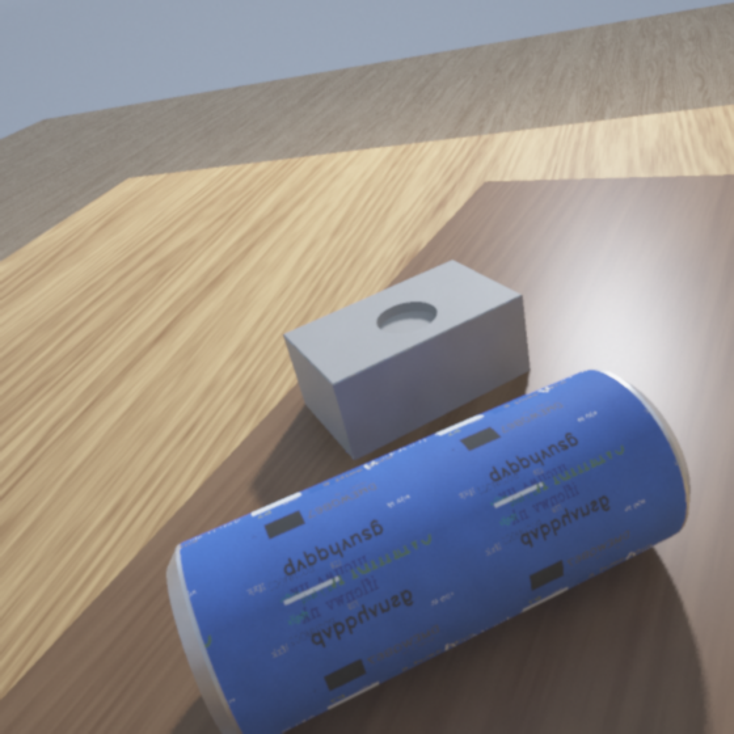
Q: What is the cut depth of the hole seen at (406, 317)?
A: around 0.5 centimeters
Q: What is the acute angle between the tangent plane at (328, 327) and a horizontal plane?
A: around 0 degrees
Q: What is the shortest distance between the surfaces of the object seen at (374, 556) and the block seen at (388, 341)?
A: around 5.1 centimeters
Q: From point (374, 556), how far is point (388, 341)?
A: around 11.7 centimeters
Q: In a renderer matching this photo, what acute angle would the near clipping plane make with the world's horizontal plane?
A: around 58 degrees
